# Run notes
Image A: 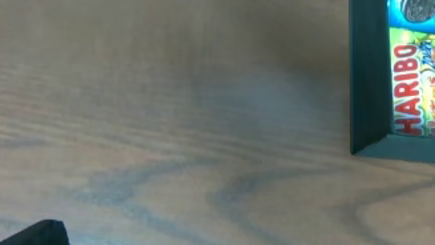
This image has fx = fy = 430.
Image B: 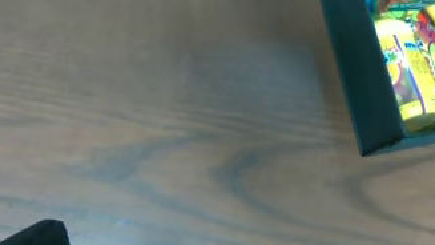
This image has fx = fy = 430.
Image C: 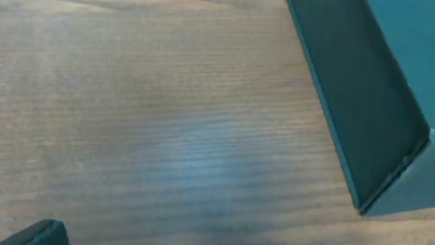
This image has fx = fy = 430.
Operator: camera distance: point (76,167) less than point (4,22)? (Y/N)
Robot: Y.
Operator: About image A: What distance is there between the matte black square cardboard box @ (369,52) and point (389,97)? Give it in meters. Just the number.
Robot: 0.063
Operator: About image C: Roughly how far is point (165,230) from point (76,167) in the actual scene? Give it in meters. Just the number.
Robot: 0.057
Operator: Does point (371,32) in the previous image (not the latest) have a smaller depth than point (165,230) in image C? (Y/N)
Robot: N.
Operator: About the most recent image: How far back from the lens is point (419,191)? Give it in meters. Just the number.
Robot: 0.216
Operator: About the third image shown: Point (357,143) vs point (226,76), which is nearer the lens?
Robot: point (357,143)
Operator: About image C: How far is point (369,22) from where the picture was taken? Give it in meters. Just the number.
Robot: 0.211
